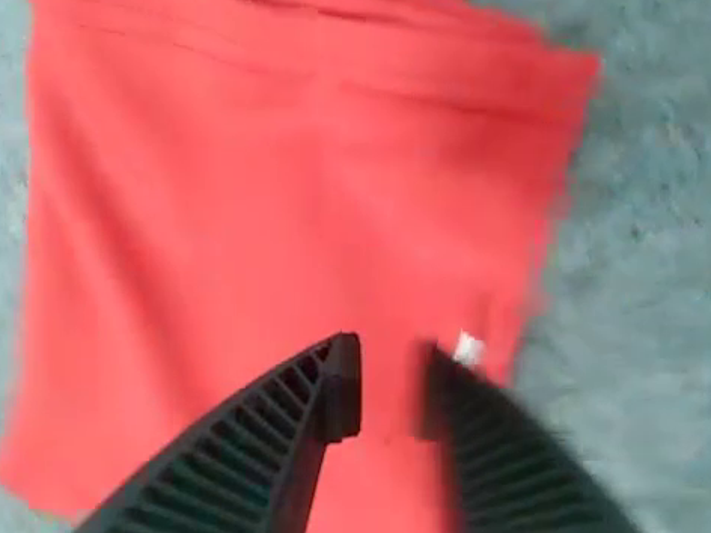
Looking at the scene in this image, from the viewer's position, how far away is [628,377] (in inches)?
7.50

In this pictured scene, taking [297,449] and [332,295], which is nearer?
[297,449]

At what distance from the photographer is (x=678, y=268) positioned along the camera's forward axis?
18.4cm

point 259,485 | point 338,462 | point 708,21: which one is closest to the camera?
point 259,485

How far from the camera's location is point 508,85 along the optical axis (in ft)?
0.60

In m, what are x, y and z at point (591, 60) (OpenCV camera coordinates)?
(0.065, -0.057, 0.182)

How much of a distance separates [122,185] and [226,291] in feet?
0.15

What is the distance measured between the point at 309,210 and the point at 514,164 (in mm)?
62

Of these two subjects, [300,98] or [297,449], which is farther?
[300,98]

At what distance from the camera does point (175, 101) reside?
0.682 ft

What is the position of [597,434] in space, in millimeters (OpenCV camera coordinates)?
(70, 49, 194)

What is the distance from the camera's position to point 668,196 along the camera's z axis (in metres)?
0.18

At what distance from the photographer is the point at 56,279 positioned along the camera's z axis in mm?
227

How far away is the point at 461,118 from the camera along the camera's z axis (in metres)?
0.19

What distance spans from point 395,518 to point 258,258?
3.55 inches

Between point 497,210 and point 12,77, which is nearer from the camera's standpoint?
point 497,210

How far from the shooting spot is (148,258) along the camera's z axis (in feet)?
0.71

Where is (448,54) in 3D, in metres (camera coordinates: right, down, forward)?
(0.025, -0.058, 0.182)

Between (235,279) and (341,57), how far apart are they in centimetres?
7.4

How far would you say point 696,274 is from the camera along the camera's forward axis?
18.3cm

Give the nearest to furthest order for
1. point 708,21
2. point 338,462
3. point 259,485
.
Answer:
1. point 259,485
2. point 708,21
3. point 338,462

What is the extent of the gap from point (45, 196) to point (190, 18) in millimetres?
75

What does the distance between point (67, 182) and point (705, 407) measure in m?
0.20
